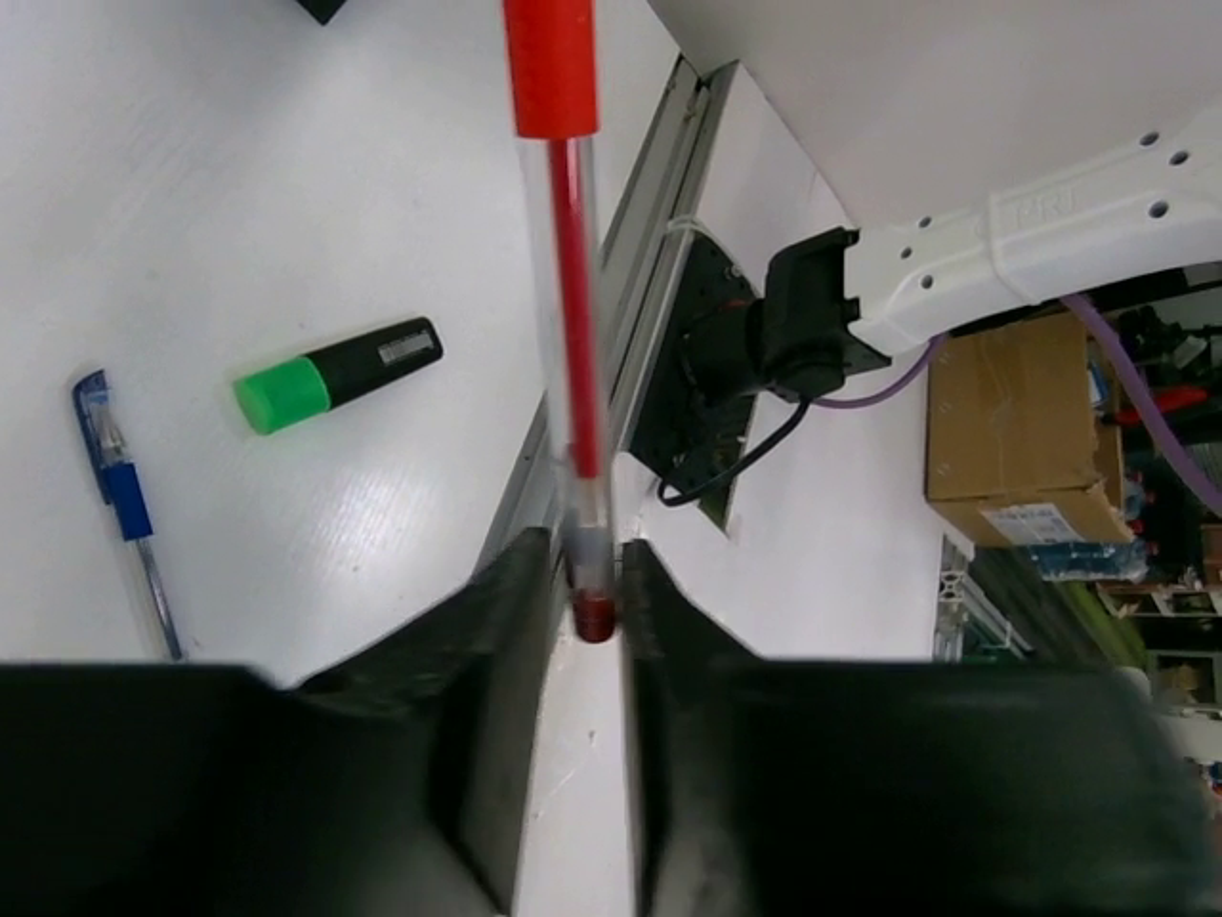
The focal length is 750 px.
Side to side, the width of the green highlighter near <312, 383> is about 2.6 centimeters.
The camera is separated from the cardboard box near <1024, 469> by 75.4 centimeters.
In the comparison between the green highlighter near <312, 383> and the pen near <90, 392>, the closer to the camera is the pen.
The distance from the cardboard box near <1024, 469> to the green highlighter near <312, 383> is 69.5 centimeters.
